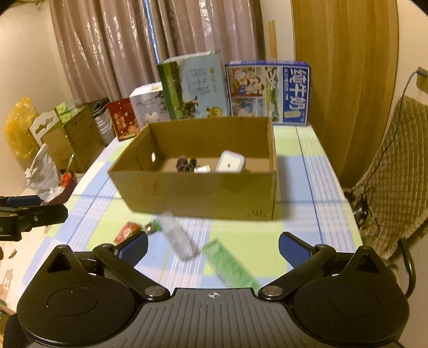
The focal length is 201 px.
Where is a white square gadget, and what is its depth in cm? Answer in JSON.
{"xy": [230, 161], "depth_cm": 48.5}
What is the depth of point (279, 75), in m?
0.556
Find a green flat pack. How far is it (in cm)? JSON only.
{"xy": [230, 265], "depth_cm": 28.4}
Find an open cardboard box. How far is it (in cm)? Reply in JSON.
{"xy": [198, 193], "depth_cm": 37.0}
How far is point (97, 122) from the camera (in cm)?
139.3
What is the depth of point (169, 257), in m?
0.369
